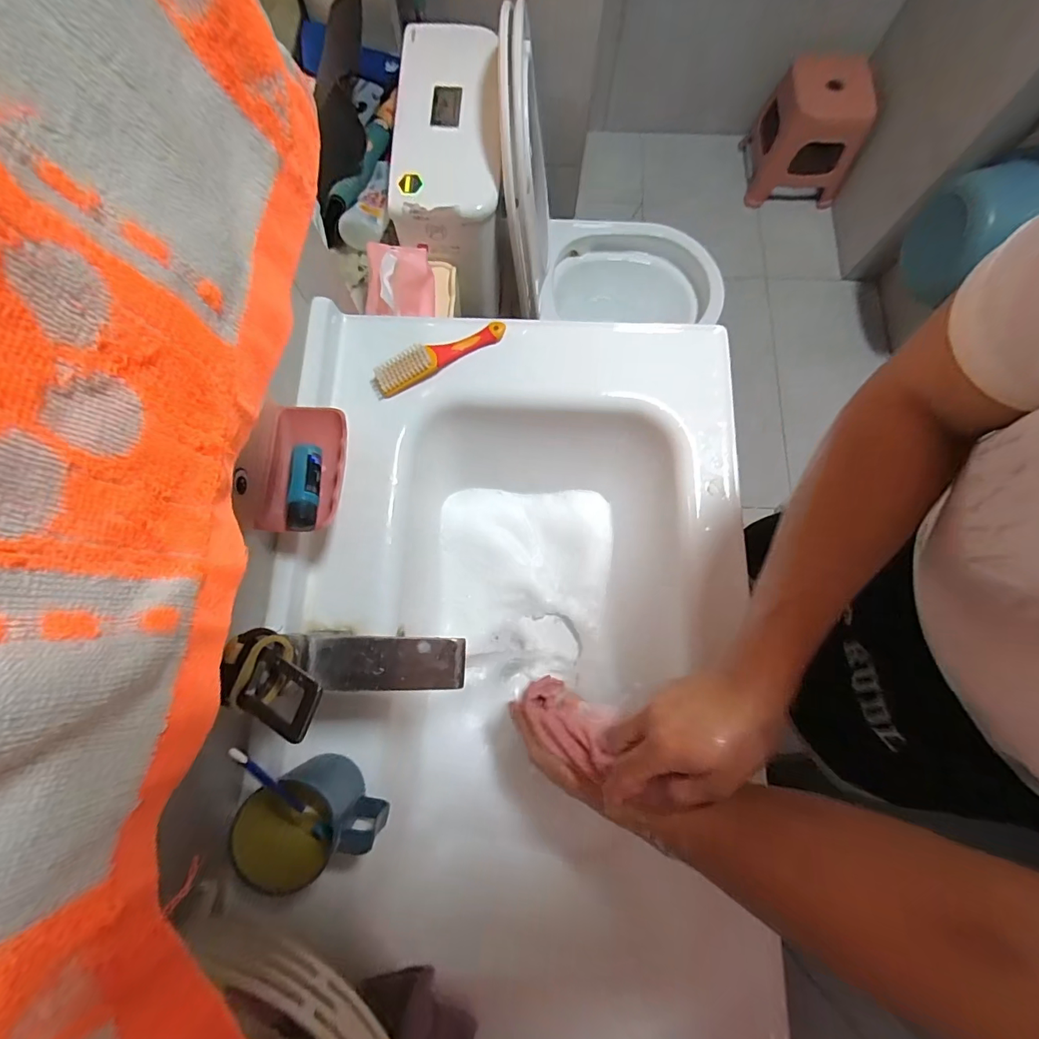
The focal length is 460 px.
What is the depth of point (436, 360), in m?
0.540
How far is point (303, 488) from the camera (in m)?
0.426
